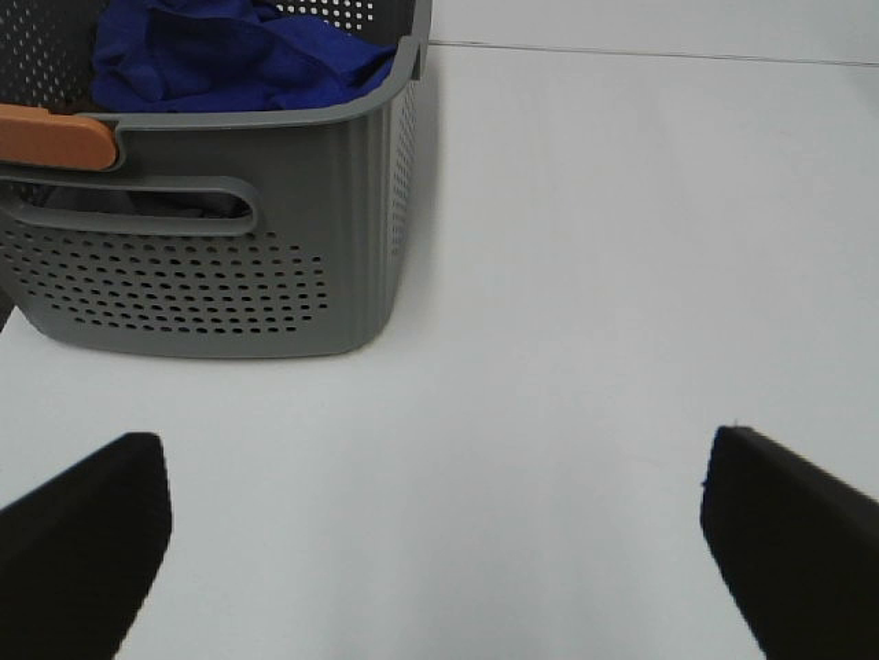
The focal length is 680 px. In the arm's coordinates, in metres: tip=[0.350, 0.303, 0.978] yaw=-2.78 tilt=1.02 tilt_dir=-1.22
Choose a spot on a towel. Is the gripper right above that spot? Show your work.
Towel: at (227, 55)
Where the gripper would land: below the picture
Gap right in the picture ≈ -0.138 m
Gap up in the picture ≈ 0.377 m
Picture right, in the arm's axes = (cos(yaw), sin(yaw)) = (cos(-2.78), sin(-2.78)) = (-0.935, -0.354)
Picture up, in the arm's axes = (-sin(yaw), cos(yaw)) = (0.354, -0.935)
Move = gap right × picture right + gap up × picture up = -0.138 × (-0.935, -0.354) + 0.377 × (0.354, -0.935) = (0.262, -0.304) m
New position = tip + move = (0.350, 0.303) + (0.262, -0.304) = (0.612, -0.001) m
Length of the move = √(0.262² + (-0.304)²) = 0.401 m
Lined up (within 0.02 m)? 0.401 ≥ 0.02, so no
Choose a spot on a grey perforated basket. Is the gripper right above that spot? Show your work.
Grey perforated basket: at (206, 275)
Where the gripper would land: below the picture
Gap right in the picture ≈ -0.115 m
Gap up in the picture ≈ 0.182 m
Picture right, in the arm's axes = (cos(yaw), sin(yaw)) = (cos(-2.78), sin(-2.78)) = (-0.935, -0.354)
Picture up, in the arm's axes = (-sin(yaw), cos(yaw)) = (0.354, -0.935)
Move = gap right × picture right + gap up × picture up = -0.115 × (-0.935, -0.354) + 0.182 × (0.354, -0.935) = (0.172, -0.129) m
New position = tip + move = (0.350, 0.303) + (0.172, -0.129) = (0.522, 0.174) m
Length of the move = √(0.172² + (-0.129)²) = 0.215 m
Lined up (within 0.02 m)? 0.215 ≥ 0.02, so no
